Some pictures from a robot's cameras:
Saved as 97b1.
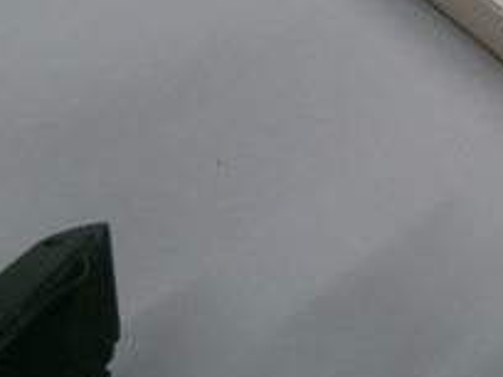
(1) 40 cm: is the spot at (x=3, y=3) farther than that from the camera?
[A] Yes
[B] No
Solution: [B] No
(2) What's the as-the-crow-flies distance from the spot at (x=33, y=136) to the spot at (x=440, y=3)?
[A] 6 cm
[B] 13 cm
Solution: [B] 13 cm
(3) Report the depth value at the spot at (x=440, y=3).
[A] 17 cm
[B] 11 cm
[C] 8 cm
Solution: [A] 17 cm
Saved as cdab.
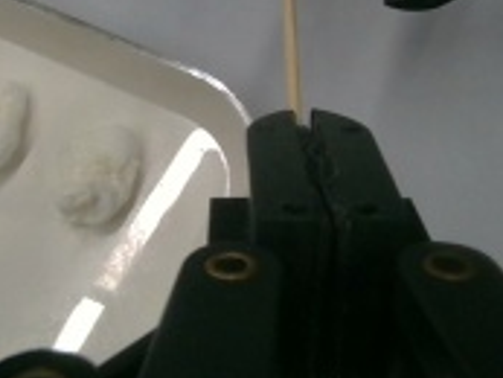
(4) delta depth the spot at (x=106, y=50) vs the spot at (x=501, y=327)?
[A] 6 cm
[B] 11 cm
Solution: [B] 11 cm
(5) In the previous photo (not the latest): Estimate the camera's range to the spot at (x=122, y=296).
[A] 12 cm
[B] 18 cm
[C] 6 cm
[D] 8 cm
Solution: [A] 12 cm
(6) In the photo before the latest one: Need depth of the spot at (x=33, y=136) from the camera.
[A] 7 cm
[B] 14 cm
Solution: [B] 14 cm
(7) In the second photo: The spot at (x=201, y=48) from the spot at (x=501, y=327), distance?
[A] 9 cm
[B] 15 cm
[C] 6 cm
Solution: [B] 15 cm
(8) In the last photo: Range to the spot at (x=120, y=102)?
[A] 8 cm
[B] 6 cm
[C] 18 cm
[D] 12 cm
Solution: [C] 18 cm
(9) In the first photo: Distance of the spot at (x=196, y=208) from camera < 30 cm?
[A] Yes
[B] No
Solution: [A] Yes
